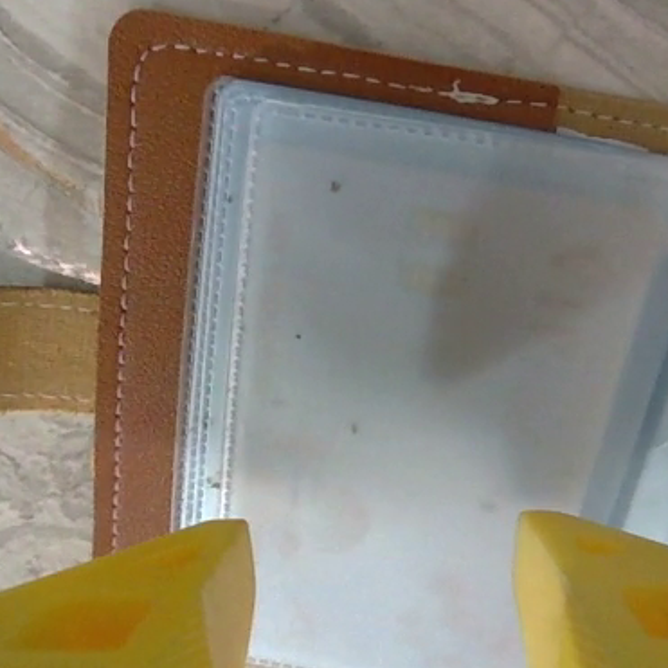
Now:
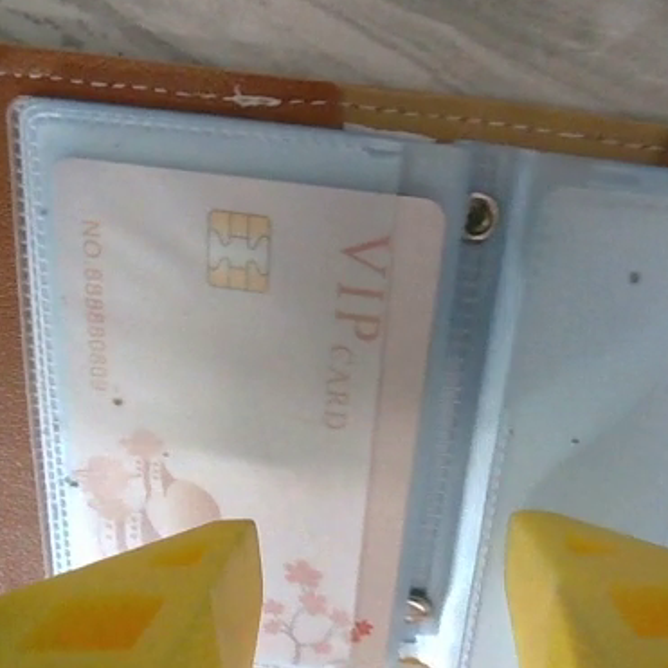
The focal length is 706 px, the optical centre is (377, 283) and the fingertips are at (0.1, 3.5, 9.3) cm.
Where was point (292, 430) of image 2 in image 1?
[459, 440]
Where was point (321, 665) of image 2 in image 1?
out of view
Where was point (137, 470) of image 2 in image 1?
[287, 474]
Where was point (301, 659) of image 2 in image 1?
out of view
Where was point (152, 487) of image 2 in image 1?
[300, 491]
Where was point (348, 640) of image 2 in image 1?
[486, 655]
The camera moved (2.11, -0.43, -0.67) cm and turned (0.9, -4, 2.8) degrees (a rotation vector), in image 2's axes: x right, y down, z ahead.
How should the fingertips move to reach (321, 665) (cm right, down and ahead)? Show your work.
Match in image 1: out of view, so can't triangulate
Depth by eye: about 12.1 cm
Right of the camera = (x - centre x) * depth / focal length = (321 - 377) * 12.1 / 706 = -1.0 cm
Down from the camera = (y - centre y) * depth / focal length = (665 - 283) * 12.1 / 706 = 6.5 cm
From the fingertips = (right, down, depth) - fingertips = (-1.0, 6.5, 12.1) - (0.1, 3.5, 9.3) = (-1.1, 3.0, 2.8) cm
Is that point where the fingertips would close? no
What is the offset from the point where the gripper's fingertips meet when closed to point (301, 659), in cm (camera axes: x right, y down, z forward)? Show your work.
Match in image 1: out of view, so can't triangulate
Depth by eye: about 12.1 cm
Right of the camera = (x - centre x) * depth / focal length = (301 - 377) * 12.1 / 706 = -1.3 cm
Down from the camera = (y - centre y) * depth / focal length = (659 - 283) * 12.1 / 706 = 6.4 cm
From the fingertips = (right, down, depth) - fingertips = (-1.3, 6.4, 12.1) - (0.1, 3.5, 9.3) = (-1.4, 2.9, 2.8) cm
Is that point where the fingertips would close? no
